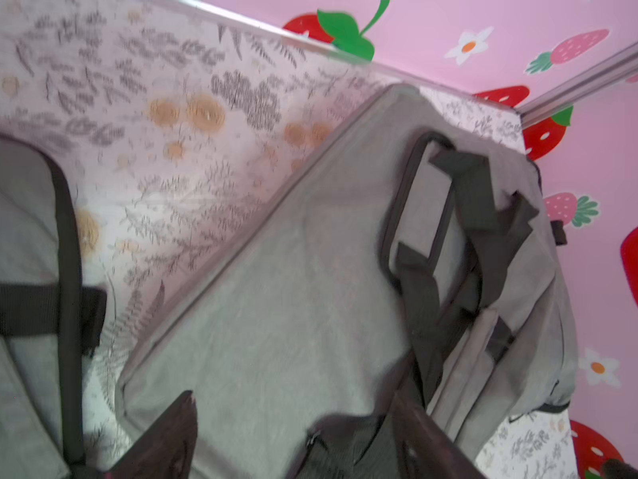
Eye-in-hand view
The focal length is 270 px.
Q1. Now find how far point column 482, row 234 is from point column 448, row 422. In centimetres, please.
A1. 17.7 centimetres.

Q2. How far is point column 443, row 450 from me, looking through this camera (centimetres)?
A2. 6.8 centimetres.

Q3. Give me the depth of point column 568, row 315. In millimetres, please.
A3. 385 millimetres.

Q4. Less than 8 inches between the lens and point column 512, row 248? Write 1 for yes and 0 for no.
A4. 0

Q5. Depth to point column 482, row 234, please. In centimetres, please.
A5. 29.7 centimetres.

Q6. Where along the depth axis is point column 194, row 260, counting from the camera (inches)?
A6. 10.0 inches.

